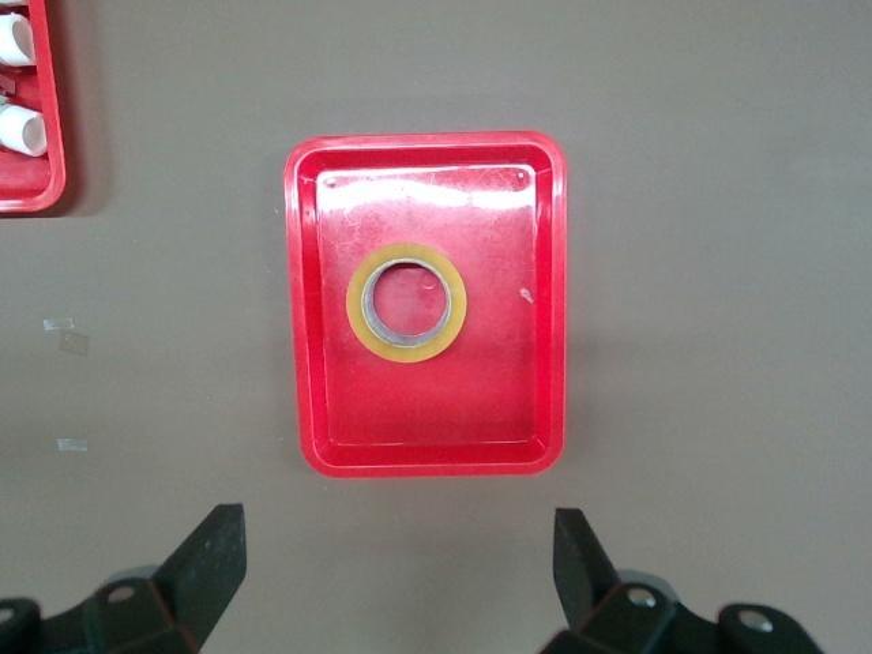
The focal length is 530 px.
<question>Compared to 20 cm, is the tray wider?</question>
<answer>Yes.</answer>
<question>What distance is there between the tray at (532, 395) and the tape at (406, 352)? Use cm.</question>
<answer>14.6 cm.</answer>
